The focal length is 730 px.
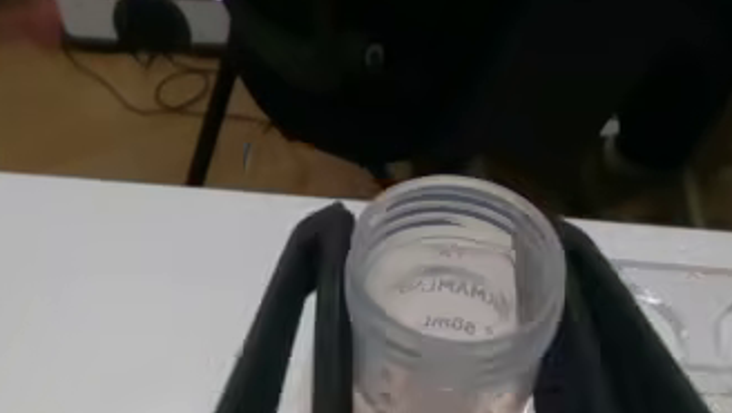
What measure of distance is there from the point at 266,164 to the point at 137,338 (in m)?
1.307

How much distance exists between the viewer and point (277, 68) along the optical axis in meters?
0.841

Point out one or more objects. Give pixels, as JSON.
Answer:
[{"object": "ribbed clear red-liquid tube", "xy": [449, 382]}]

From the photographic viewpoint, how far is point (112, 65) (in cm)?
188.5

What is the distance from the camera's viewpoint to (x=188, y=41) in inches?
73.65

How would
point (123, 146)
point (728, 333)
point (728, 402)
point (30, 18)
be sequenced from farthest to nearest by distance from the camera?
point (30, 18), point (123, 146), point (728, 333), point (728, 402)

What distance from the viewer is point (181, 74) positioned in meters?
1.846

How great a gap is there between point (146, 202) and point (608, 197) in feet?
4.109

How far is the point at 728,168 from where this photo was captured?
1.207 m

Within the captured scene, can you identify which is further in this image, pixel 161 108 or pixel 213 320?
pixel 161 108

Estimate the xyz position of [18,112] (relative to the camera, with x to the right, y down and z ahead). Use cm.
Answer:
(-81.0, -21.6, 172.5)

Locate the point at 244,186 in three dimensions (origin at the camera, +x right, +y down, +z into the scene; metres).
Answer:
(-0.247, -0.038, 1.490)

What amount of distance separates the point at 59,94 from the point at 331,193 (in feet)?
2.561

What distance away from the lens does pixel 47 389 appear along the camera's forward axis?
230mm

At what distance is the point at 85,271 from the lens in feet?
0.892

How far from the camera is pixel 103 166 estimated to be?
1555 mm

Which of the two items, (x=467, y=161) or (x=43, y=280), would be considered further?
(x=467, y=161)

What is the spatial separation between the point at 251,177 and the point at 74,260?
4.063 feet
